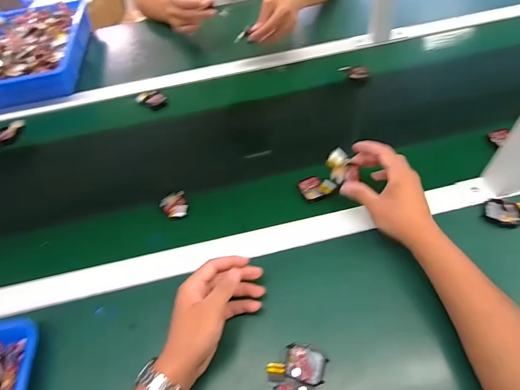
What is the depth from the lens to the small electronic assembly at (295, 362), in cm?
38.1
